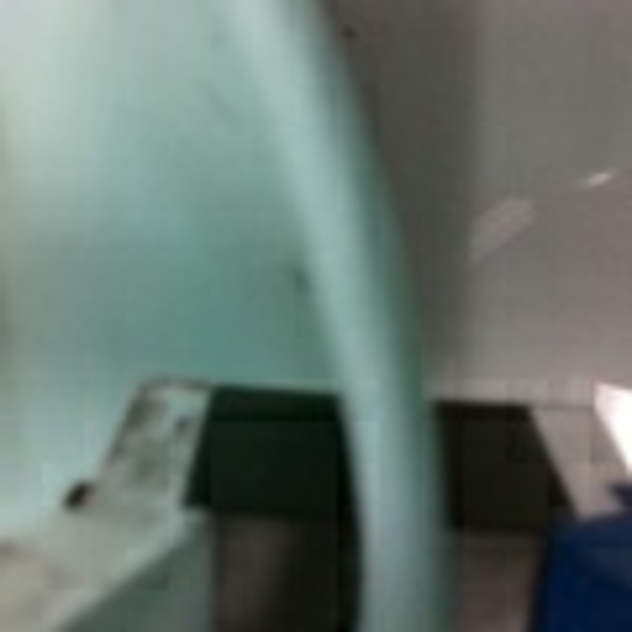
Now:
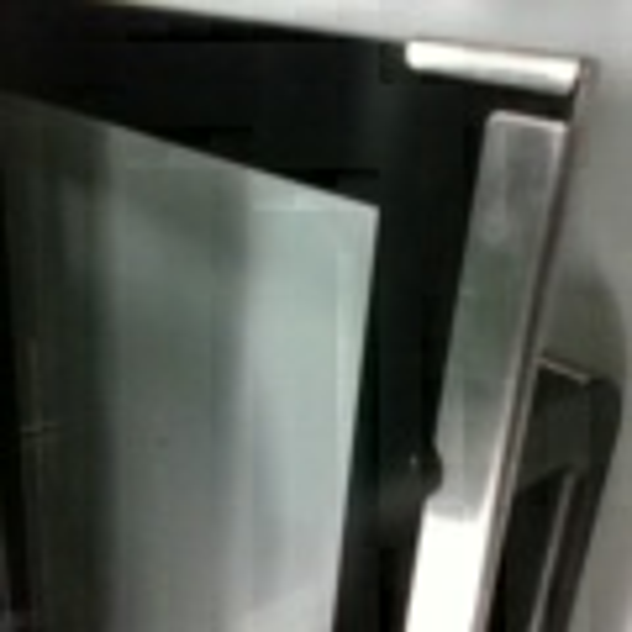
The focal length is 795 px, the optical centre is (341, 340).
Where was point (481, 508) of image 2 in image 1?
out of view
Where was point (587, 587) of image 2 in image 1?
out of view
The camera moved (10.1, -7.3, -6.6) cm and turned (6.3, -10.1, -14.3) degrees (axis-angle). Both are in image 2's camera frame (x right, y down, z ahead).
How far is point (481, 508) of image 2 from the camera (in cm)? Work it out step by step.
Same point in image 1: out of view, so can't triangulate
Depth by eye ≈ 12.0 cm
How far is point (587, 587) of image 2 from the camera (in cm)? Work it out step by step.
Same point in image 1: out of view, so can't triangulate
Depth by eye ≈ 17.2 cm
